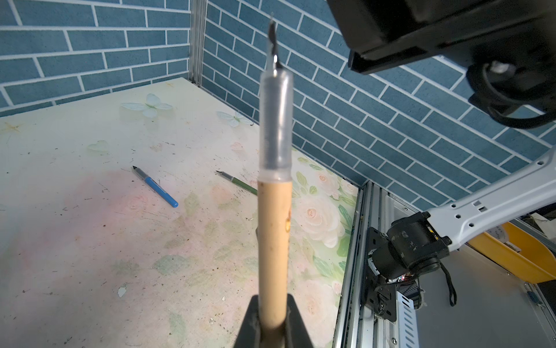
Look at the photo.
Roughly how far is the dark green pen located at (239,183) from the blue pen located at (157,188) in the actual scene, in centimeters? ~16.6 centimeters.
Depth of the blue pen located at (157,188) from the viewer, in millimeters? ~373 millimeters.
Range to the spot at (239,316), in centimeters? ~29.5 centimeters.
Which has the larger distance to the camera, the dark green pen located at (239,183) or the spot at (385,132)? The spot at (385,132).
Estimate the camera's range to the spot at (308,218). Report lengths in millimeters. ~470 millimeters.
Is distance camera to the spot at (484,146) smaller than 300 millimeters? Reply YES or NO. NO.
